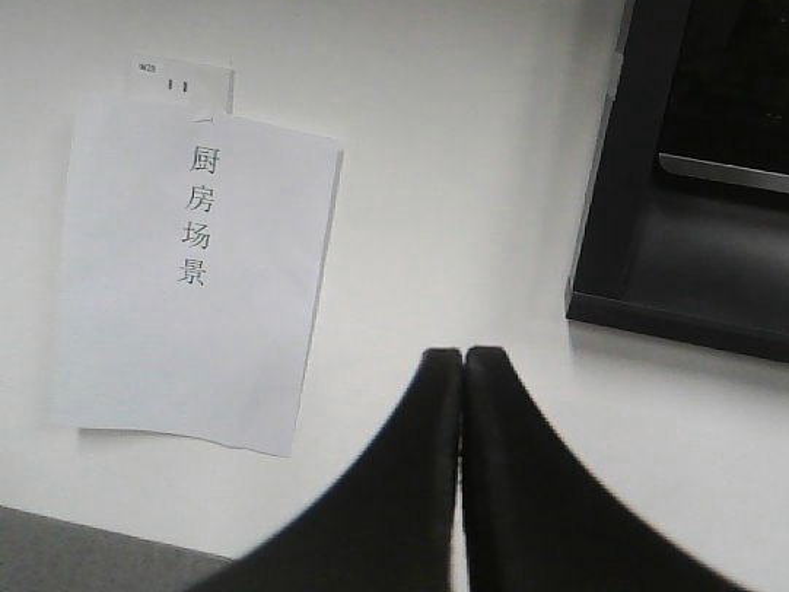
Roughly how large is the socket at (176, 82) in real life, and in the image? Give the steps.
Actual size ≈ 8.4 cm
Edges: (129, 75), (232, 91)
Size in pixels = √((232 - 129)² + (91 - 75)²) = 104 px
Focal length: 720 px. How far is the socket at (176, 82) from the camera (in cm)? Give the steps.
Depth = focal length · actual size / size in pixels = 720 · 8.4 / 104 = 58.2 cm
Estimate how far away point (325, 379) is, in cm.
62.2
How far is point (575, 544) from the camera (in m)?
0.065
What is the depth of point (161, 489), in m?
0.658
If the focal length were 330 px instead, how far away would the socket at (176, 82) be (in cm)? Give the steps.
Depth = focal length · actual size / size in pixels = 330 · 8.4 / 104 = 26.7 cm
